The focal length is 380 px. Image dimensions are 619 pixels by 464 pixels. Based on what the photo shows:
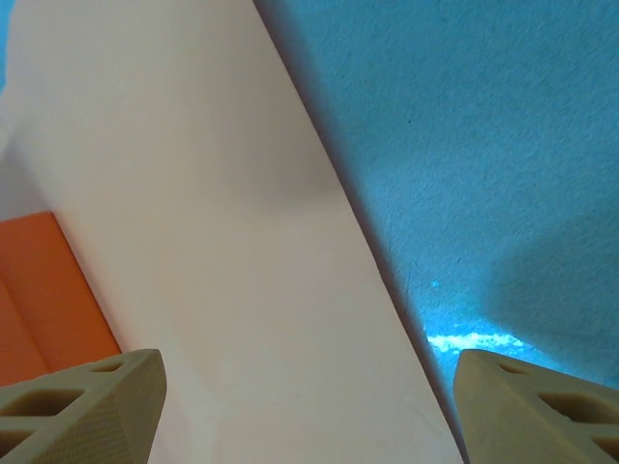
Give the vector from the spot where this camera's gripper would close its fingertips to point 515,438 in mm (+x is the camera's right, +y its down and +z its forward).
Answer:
(37, 4, -25)

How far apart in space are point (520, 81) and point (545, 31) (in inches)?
0.40

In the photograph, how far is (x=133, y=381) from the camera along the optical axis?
0.262 ft

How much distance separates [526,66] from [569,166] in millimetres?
24

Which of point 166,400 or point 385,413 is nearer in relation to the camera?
point 385,413

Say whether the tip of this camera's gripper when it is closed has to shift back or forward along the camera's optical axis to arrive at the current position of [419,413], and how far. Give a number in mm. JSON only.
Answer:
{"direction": "forward", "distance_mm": 31}

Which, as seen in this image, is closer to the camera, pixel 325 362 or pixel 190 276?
pixel 325 362

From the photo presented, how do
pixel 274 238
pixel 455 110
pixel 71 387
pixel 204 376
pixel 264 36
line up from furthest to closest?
1. pixel 204 376
2. pixel 274 238
3. pixel 264 36
4. pixel 455 110
5. pixel 71 387

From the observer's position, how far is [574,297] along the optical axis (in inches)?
3.54

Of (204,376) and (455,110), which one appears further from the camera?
(204,376)

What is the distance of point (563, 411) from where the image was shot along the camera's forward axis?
0.237 ft

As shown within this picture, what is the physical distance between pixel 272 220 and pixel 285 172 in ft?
0.064

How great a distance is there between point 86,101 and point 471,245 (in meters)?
0.182

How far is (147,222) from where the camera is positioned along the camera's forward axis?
0.182 meters

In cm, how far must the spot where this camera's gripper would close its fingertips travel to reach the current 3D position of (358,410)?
6.0

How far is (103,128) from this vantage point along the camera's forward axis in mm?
180

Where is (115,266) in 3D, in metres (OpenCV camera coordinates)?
(-0.108, 0.021, 0.213)

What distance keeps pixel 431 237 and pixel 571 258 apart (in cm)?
3.2

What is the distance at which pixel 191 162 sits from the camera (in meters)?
0.152

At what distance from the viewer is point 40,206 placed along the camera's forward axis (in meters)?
0.249

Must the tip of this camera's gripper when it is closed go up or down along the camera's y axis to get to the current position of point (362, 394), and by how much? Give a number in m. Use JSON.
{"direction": "down", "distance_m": 0.026}

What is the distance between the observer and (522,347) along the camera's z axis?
100mm

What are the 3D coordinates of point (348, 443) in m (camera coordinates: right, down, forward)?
(0.016, 0.084, 0.148)

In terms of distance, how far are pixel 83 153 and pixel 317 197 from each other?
0.144 m

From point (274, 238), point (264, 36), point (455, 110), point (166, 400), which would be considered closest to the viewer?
point (455, 110)

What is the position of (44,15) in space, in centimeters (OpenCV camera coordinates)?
(-12.4, -10.1, 17.9)

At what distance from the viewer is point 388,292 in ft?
0.389
